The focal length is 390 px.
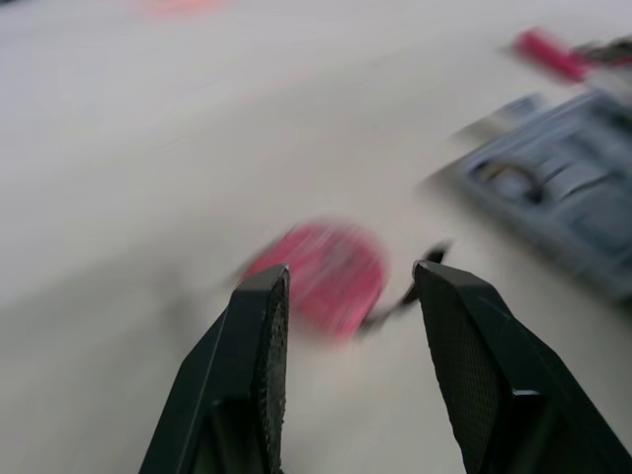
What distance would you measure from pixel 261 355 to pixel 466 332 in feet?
0.122

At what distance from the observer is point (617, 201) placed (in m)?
0.252

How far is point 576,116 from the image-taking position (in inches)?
12.70

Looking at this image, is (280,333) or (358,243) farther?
(358,243)

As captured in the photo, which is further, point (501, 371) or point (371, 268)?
point (371, 268)

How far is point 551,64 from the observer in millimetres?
386

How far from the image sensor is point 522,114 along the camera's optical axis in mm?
332

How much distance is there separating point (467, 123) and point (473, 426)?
289 millimetres

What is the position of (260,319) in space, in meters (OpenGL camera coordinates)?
(-0.010, -0.014, -0.069)

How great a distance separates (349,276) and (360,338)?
2.8cm

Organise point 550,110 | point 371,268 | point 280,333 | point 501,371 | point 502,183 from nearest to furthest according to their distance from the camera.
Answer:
point 501,371 < point 280,333 < point 371,268 < point 502,183 < point 550,110

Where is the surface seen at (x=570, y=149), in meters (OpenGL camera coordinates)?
(0.186, 0.066, -0.286)

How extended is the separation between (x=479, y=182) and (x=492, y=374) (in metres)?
0.201

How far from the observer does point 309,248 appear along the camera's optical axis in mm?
191

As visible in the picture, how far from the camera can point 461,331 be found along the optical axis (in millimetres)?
73

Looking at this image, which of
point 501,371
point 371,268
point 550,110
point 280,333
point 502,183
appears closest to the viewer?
point 501,371

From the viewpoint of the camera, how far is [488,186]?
0.784 ft

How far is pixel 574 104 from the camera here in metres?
0.337

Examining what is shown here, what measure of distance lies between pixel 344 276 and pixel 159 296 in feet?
0.282

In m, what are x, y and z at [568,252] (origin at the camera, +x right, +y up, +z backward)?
(0.139, -0.008, -0.215)

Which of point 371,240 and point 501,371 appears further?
point 371,240

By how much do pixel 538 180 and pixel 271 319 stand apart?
0.801ft

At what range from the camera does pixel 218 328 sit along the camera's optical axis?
0.227 ft
